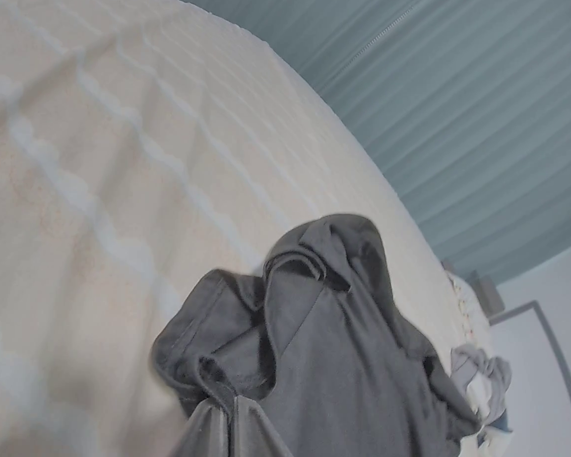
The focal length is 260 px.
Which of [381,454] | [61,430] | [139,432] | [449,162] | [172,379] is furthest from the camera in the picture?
[449,162]

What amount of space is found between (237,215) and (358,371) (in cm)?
16.4

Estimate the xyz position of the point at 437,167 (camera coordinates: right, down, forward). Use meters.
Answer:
(0.893, -0.366, 1.447)

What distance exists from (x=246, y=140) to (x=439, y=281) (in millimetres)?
1008

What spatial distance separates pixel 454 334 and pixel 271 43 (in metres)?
1.688

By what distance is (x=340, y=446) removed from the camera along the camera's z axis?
0.137 metres

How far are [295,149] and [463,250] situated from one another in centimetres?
169.2

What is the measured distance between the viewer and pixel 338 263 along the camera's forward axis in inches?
8.80

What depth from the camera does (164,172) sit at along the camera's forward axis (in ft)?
0.540

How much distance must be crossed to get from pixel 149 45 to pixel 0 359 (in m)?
0.354

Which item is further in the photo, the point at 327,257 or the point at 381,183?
the point at 381,183

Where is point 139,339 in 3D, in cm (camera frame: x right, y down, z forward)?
(-6.5, 4.9, 9.6)

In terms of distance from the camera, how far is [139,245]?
12.1 centimetres

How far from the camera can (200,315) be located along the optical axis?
0.125 m

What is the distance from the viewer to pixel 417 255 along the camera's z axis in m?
0.808

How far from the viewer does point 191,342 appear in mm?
112

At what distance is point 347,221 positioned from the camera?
0.816 ft

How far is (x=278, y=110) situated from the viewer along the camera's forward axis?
0.460m

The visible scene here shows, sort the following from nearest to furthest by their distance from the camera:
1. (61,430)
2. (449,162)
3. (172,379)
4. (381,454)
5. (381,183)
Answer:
(61,430) < (172,379) < (381,454) < (381,183) < (449,162)

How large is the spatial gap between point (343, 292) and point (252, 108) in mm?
285

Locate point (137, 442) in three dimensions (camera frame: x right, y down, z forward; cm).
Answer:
(-5.5, 8.5, 6.9)

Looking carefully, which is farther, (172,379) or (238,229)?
(238,229)

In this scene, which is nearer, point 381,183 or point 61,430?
point 61,430
